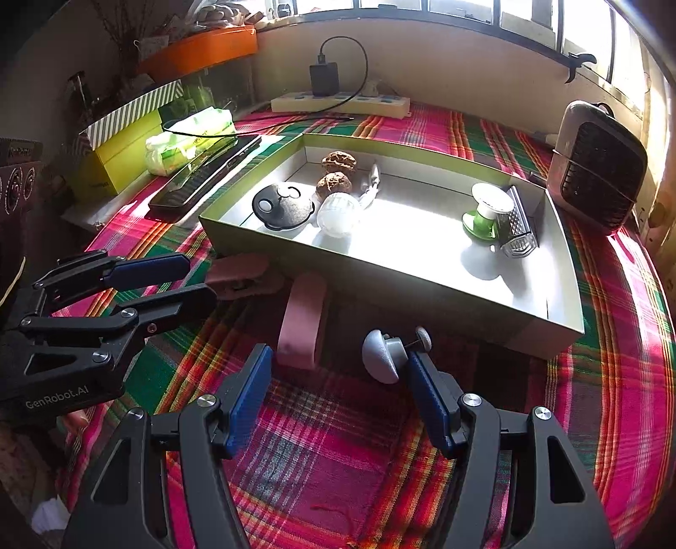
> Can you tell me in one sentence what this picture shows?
Black robotic grippers with blue-padded fingers reach over a table with a bright plaid cloth, where a shallow open box holds several small objects and a few more lie in front of it near a window.
> Need the farther of the point at (244, 148) and the green-and-white spool at (486, 211) from the camera.
the point at (244, 148)
> Roughly how far is the point at (430, 151) from the grey mushroom-shaped knob at (380, 355) in the actual scene? Measure in inches. Roughly is fine.
7in
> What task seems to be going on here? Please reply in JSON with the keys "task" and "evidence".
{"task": "apparently picking up or sorting small objects, perhaps into or out of the open box", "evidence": "gripper fingers are close to a grey mushroom-shaped object and pink items in front of a box that already holds several small things"}
